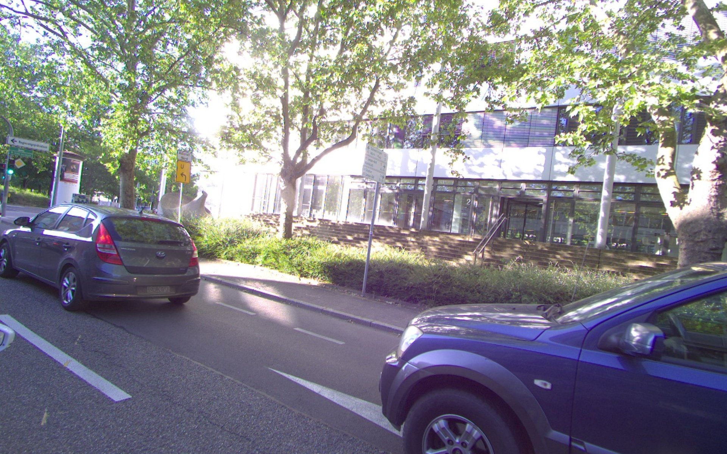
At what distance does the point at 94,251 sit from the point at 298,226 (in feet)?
52.7

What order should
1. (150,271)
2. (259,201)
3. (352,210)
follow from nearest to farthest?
(150,271) → (352,210) → (259,201)

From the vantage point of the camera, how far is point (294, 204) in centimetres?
1187

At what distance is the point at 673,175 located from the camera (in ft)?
24.6

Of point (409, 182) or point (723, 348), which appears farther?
point (409, 182)

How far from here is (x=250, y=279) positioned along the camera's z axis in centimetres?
993

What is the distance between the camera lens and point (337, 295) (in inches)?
356

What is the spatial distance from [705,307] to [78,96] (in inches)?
833

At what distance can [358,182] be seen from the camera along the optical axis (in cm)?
2616

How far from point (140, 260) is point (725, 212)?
31.6 ft

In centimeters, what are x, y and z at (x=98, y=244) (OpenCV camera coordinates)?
(-361, 10, 505)

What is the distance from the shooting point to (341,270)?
9945 millimetres

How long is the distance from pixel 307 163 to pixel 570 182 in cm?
1352

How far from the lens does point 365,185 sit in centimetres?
2523

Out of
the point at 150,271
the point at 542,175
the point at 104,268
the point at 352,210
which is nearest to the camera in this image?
the point at 104,268

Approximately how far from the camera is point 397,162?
23657 mm

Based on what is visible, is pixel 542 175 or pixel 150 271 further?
pixel 542 175

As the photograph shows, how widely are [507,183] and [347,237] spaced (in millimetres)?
12548

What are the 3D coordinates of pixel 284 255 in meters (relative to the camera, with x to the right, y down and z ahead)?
(-2.40, 0.53, 11.13)

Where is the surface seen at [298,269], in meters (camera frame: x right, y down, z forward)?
(-1.90, 0.90, 10.65)

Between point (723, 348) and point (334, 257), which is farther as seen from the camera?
point (334, 257)

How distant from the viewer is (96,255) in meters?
4.97

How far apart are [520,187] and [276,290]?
66.5 ft
